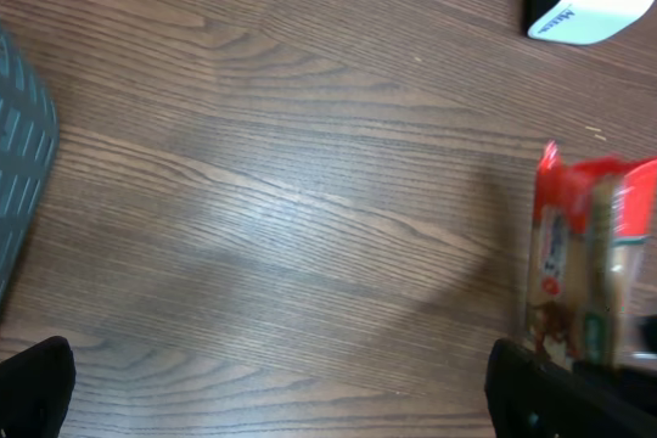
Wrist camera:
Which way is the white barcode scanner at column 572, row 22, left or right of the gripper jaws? right
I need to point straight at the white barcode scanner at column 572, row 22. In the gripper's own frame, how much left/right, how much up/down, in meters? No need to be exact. right by 0.28 m, up by 0.08 m
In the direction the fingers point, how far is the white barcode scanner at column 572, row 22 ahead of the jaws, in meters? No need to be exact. approximately 0.34 m
